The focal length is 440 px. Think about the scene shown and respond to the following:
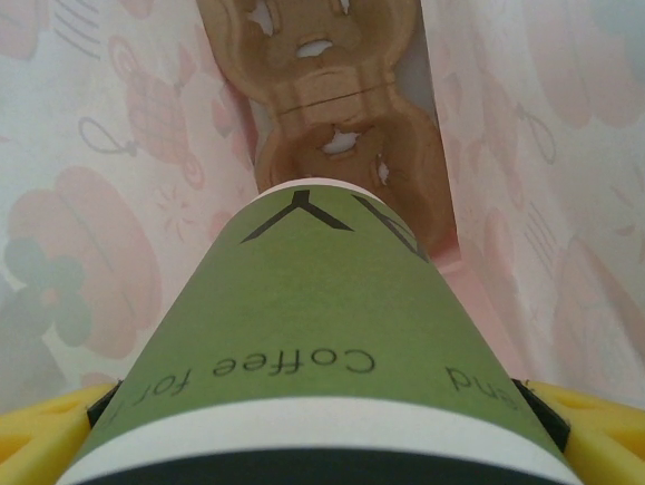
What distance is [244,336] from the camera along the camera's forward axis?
6.3 centimetres

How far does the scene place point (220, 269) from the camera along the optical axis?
86 mm

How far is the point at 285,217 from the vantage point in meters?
0.096

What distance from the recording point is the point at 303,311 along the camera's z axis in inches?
2.64

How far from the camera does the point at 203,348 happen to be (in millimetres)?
63

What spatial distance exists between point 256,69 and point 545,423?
0.759 ft

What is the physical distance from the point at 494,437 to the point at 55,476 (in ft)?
0.213

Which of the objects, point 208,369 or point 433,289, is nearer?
point 208,369

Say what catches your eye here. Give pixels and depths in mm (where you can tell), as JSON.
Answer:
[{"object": "brown cardboard cup carrier", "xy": [336, 116]}, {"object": "takeout coffee", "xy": [314, 328], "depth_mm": 63}]

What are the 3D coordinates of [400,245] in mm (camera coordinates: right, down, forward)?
(17, 1, 94)

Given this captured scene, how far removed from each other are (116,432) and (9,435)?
0.095 feet

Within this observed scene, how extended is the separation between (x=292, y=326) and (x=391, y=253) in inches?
1.24

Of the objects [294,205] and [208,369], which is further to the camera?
[294,205]

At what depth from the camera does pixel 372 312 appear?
68 mm

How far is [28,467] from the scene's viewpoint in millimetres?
61

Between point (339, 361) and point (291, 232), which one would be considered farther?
point (291, 232)

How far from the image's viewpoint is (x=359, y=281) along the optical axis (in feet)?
0.248

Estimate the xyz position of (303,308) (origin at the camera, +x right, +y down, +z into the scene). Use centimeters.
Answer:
(-0.3, 1.0, 6.8)
